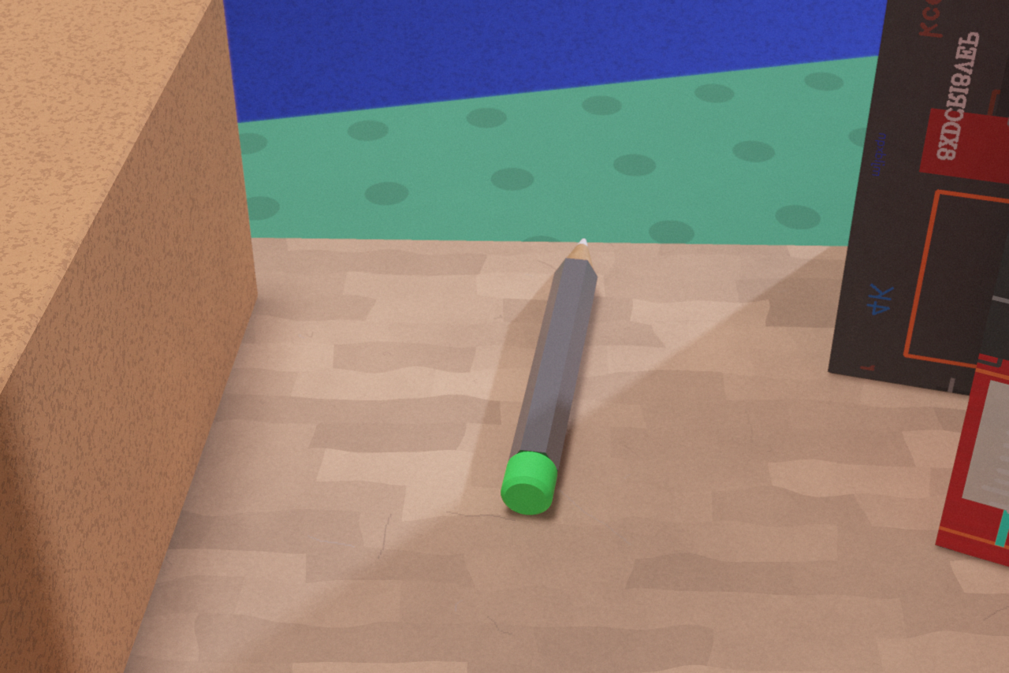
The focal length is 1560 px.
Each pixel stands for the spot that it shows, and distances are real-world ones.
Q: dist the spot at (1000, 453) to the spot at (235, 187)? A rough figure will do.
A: 17 centimetres.
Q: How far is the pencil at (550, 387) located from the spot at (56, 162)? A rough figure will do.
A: 11 centimetres.
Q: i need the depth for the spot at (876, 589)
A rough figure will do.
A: 29 centimetres.
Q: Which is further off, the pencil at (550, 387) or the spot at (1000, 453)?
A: The pencil at (550, 387).
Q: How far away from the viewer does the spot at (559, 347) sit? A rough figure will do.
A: 33 centimetres.
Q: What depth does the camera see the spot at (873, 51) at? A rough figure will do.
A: 181 centimetres.
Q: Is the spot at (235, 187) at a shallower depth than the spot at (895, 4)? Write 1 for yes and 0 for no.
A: 0
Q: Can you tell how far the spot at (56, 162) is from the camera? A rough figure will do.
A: 26 centimetres.
